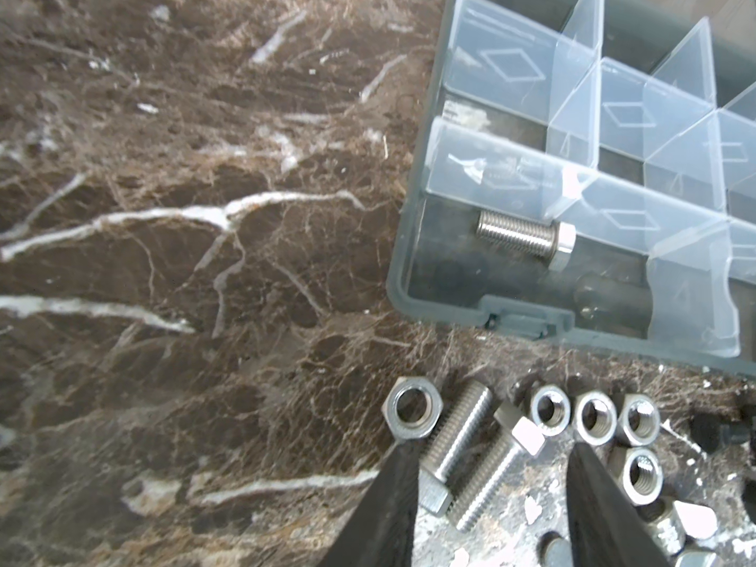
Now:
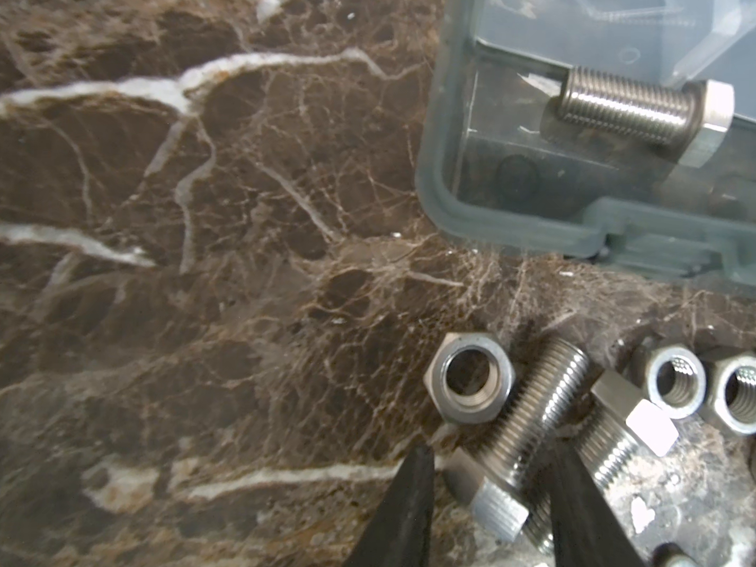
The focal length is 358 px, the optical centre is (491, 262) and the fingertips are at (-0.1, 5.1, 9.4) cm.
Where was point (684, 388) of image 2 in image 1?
[558, 415]
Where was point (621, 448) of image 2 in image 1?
[513, 453]
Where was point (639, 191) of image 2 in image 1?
[530, 283]
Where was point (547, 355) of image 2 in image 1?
[466, 391]
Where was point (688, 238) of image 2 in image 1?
[535, 317]
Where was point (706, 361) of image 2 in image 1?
[571, 396]
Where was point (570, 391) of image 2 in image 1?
[480, 417]
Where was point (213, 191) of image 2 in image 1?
[241, 281]
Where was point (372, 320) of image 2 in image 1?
[346, 370]
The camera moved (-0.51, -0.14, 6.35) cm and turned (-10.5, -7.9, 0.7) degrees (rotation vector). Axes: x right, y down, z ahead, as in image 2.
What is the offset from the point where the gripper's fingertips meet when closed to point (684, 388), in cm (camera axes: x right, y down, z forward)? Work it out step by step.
Match in image 1: (558, 415)
Lens distortion: small
Corrected for the turn = (558, 415) rotated by (10.5, 7.9, -0.7) degrees = (607, 345)
Shift in x = 607 − 684 = -77 px
Pixels from centre = 607 − 491 = 116 px
Depth = (focal length × move right − pixels from centre × move ahead) ÷ shift = (358 × (-0.51) − 116 × 6.35) ÷ (-77) = (-182.58 − 736.6) ÷ (-77) = -919.18 ÷ (-77) = 11.9 cm
Right of the camera ≈ 6.4 cm
Down from the camera ≈ 3.9 cm
From the fingertips = (right, down, depth) − fingertips = (6.4, 3.9, 11.9) − (-0.1, 5.1, 9.4) = (6.5, -1.2, 2.5) cm
If I closed now, would that point be between the fingertips? no
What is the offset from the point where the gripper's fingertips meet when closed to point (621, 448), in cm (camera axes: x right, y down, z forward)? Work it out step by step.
Match in image 1: (513, 453)
Lens distortion: small
Corrected for the turn = (513, 453) rotated by (10.5, 7.9, -0.7) degrees = (562, 377)
Shift in y = 377 − 448 = -71 px
Pixels from centre = 377 − 262 = 115 px
Depth = (focal length × move down − pixels from centre × move ahead) ÷ shift = (358 × (-0.14) − 115 × 6.35) ÷ (-71) = (-50.12 − 730.25) ÷ (-71) = -780.37 ÷ (-71) = 11.0 cm
Right of the camera ≈ 4.0 cm
Down from the camera ≈ 5.4 cm
From the fingertips = (right, down, depth) − fingertips = (4.0, 5.4, 11.0) − (-0.1, 5.1, 9.4) = (4.1, 0.3, 1.6) cm
If I closed now, would that point be between the fingertips? maybe
